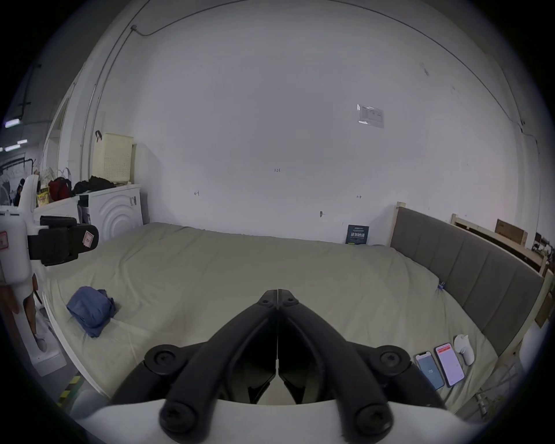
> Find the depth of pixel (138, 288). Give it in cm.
44.4
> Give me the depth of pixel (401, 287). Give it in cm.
54.7
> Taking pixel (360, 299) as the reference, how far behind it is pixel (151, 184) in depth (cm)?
72.5
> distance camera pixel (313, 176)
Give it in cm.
110.1
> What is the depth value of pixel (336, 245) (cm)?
102.4
